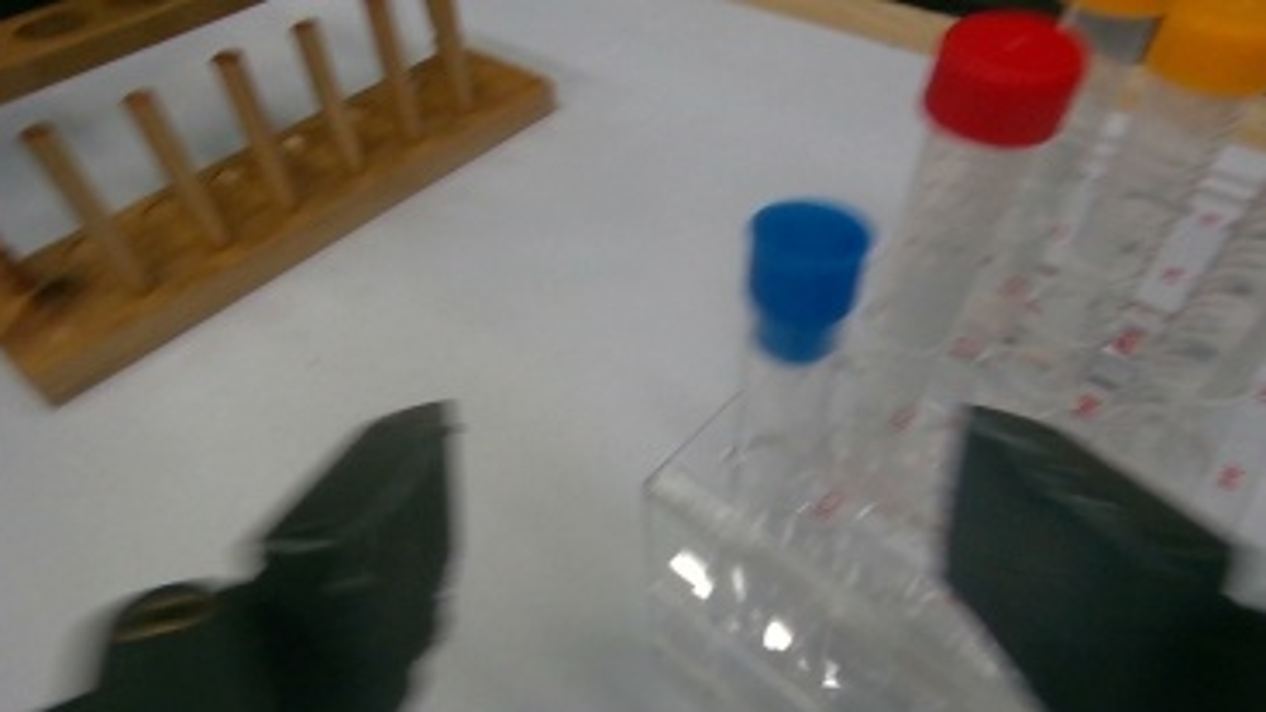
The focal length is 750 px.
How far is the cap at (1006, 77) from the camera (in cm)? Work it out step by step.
Actual span ≈ 1.9 cm
Opposite edges: (937, 55), (1068, 98)
Apparent span = √((1068 - 937)² + (98 - 55)²) = 138 px
Distance = focal length · actual span / apparent span = 750 · 1.9 / 138 = 10.3 cm
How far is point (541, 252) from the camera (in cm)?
28.5
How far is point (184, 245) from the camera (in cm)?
27.4
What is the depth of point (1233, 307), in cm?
12.8
